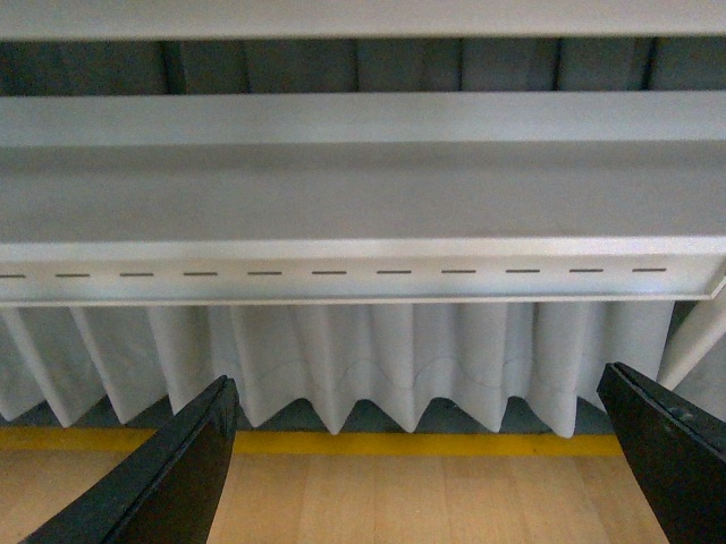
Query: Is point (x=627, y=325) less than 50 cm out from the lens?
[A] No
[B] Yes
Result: A
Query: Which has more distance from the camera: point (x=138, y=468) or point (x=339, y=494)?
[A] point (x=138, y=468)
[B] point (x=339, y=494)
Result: B
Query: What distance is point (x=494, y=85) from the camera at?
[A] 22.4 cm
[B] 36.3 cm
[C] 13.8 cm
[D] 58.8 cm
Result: D
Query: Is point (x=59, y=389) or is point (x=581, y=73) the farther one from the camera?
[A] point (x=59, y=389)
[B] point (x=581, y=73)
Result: A
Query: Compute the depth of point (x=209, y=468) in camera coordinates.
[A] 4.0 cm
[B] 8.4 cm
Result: B
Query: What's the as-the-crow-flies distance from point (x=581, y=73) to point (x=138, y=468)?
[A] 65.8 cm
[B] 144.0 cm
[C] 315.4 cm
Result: A
